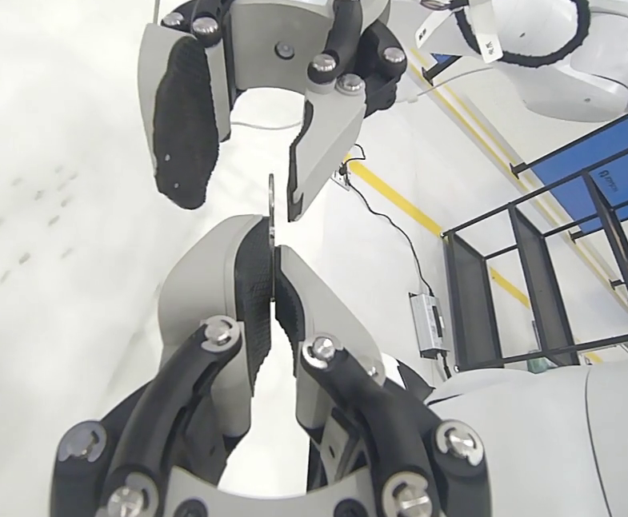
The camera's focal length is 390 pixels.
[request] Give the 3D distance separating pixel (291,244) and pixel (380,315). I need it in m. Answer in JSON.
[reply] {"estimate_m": 1.446}
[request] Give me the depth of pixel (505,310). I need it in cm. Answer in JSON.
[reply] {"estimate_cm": 272.1}
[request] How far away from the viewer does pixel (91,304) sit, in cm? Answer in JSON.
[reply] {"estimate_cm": 22.2}
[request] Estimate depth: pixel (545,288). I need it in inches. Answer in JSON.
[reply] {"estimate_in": 72.4}
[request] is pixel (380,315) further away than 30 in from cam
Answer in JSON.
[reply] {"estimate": true}
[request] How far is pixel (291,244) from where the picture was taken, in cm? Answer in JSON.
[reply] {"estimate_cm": 38.2}
